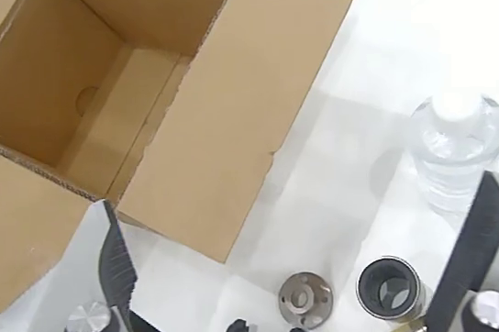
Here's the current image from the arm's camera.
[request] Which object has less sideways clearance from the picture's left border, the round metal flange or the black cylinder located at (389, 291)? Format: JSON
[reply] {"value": "the round metal flange"}
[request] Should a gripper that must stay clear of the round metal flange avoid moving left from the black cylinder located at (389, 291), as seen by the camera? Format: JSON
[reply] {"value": "yes"}
